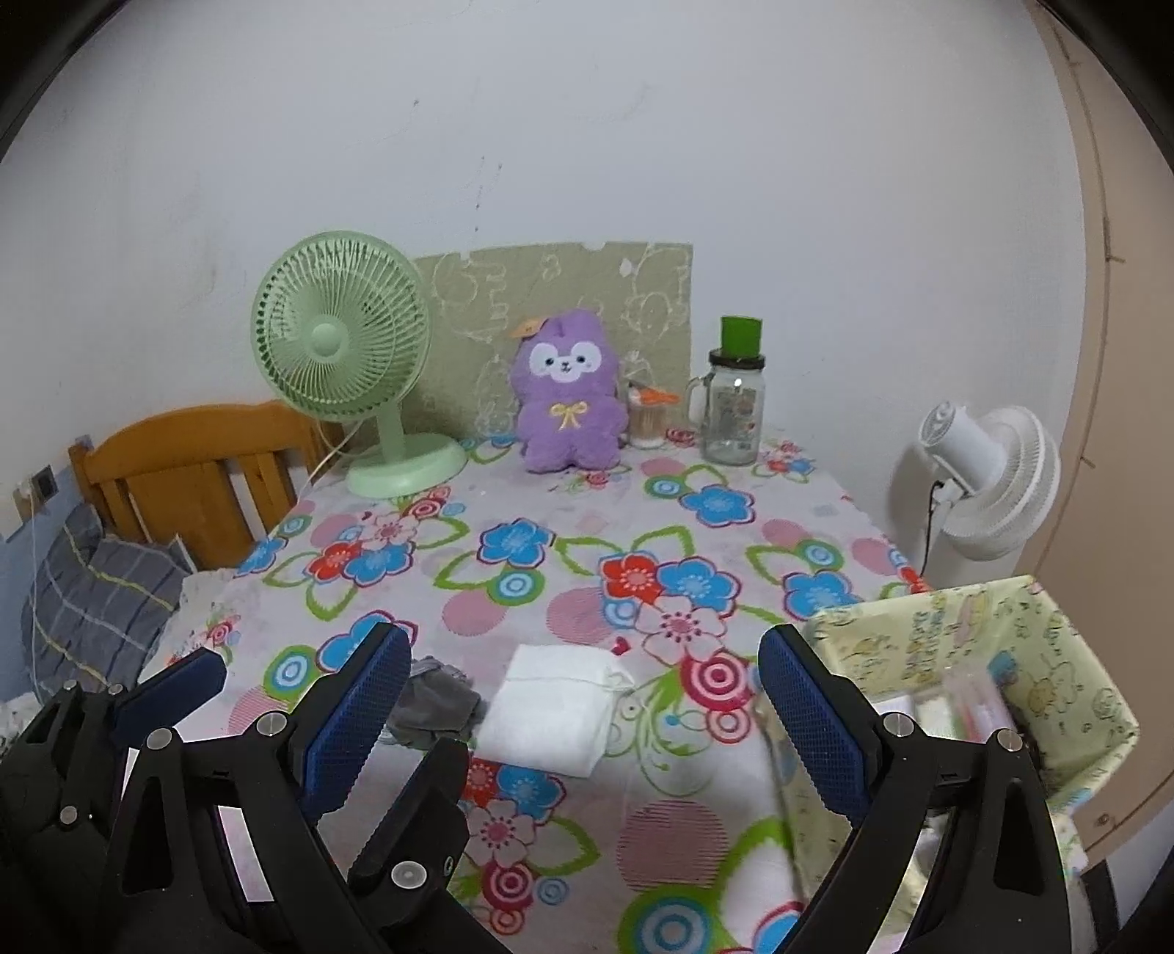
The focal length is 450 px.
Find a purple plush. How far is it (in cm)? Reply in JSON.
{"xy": [572, 419], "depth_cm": 53.9}
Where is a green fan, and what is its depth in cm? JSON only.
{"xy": [340, 310], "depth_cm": 37.4}
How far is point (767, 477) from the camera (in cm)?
53.4
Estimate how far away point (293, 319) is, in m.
0.369
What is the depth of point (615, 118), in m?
0.457
